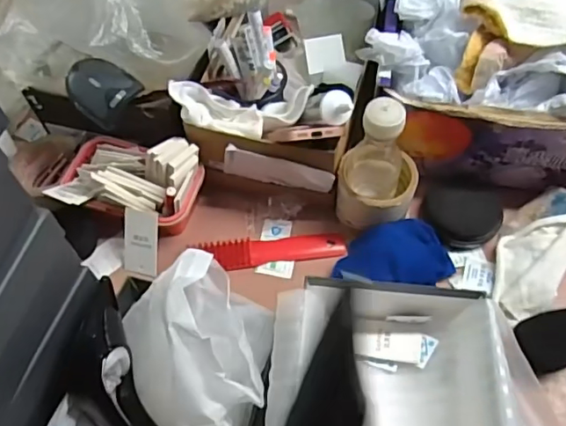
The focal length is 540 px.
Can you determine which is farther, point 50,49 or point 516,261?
point 50,49

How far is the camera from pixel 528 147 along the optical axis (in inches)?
23.77

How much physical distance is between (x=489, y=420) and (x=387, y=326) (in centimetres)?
14.2

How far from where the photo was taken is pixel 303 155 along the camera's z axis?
1.981 feet

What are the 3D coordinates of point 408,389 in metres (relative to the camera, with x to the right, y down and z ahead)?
(0.128, 0.181, 0.550)

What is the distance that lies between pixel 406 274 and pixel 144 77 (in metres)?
0.38

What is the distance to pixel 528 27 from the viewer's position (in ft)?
1.86

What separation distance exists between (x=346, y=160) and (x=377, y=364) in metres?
0.22

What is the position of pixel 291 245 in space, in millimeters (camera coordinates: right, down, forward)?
(10, 39, 655)

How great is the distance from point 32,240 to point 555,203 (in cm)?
55.5

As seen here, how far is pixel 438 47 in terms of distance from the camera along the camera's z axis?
596mm

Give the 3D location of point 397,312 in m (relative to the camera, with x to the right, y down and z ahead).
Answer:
(0.121, 0.105, 0.566)

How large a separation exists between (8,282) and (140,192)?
0.703ft

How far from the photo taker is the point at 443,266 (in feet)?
2.01

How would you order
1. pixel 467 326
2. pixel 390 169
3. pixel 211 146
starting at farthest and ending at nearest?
pixel 211 146 > pixel 390 169 > pixel 467 326

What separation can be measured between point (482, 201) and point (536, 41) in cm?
18.4

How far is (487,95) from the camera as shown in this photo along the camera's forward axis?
580 millimetres

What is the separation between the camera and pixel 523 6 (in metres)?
0.55

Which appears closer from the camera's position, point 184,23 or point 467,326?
point 467,326

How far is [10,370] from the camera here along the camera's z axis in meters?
0.46

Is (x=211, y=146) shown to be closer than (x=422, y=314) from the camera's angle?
No

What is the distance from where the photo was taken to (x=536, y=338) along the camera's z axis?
1.884 ft

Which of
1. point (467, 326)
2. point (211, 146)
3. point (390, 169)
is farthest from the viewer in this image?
point (211, 146)
